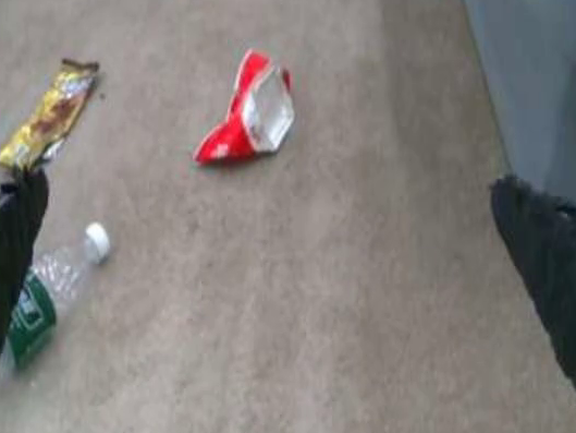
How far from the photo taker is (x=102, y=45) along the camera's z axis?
3.059ft

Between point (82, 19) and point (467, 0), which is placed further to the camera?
point (82, 19)

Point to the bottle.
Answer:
(48, 292)

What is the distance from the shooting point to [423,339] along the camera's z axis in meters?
0.533

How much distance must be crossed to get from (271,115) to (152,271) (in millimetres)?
224

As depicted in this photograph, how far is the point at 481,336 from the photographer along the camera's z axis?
1.737 feet

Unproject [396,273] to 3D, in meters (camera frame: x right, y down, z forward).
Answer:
(0.114, 0.045, 0.580)

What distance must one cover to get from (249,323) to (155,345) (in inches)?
4.00

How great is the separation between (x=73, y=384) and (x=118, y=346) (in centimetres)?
5.3

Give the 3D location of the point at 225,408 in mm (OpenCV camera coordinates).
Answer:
(-60, 137, 506)

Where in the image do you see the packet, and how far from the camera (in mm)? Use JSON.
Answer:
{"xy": [249, 111], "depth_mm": 662}

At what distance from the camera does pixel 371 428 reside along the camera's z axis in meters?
0.485

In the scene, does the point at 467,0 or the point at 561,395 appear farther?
the point at 467,0

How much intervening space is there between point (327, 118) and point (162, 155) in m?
0.232

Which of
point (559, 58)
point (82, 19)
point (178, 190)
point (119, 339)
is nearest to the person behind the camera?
point (559, 58)

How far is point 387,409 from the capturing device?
0.495m

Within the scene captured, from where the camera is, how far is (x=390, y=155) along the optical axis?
0.686 m

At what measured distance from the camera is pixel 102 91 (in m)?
0.842

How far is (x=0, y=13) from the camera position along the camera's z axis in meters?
1.064
